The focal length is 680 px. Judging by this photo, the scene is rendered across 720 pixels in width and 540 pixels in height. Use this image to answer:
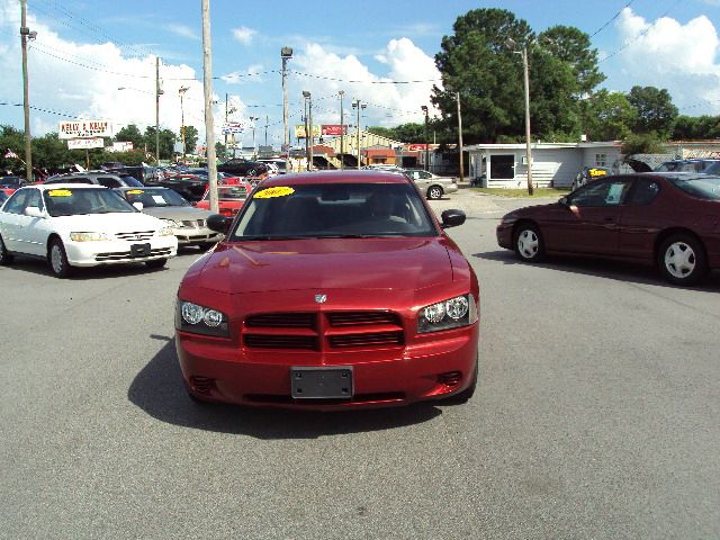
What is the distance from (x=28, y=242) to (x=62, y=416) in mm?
8450

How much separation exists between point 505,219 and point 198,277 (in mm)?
8570

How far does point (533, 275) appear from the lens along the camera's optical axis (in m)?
10.3

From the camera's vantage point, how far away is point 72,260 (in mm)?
10797

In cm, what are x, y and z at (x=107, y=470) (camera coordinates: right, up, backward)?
(-137, -109, -367)

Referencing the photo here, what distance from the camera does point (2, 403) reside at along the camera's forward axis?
4.82m

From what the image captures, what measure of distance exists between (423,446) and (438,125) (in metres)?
64.6

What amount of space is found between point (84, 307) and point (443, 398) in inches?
230

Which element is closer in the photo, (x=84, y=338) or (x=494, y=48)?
(x=84, y=338)

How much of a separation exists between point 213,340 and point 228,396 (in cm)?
34

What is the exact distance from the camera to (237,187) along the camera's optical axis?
2264cm

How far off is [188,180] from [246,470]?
961 inches

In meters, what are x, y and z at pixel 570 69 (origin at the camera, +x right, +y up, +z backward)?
(21.47, 20.44, -68.75)

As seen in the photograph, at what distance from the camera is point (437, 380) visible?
13.0 ft

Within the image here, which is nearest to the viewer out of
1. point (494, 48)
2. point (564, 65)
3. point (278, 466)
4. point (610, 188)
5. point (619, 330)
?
point (278, 466)

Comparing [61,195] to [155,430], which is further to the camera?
[61,195]

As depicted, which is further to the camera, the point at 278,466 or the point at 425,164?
the point at 425,164

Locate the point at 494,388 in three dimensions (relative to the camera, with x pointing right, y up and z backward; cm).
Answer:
(99, -87, -495)

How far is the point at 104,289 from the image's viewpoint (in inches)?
385

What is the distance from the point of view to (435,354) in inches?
153

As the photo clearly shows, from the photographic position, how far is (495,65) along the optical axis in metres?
61.4

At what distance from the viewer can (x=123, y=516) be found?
125 inches

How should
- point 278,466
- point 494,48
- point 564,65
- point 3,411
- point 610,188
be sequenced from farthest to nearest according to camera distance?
point 494,48 > point 564,65 > point 610,188 > point 3,411 > point 278,466
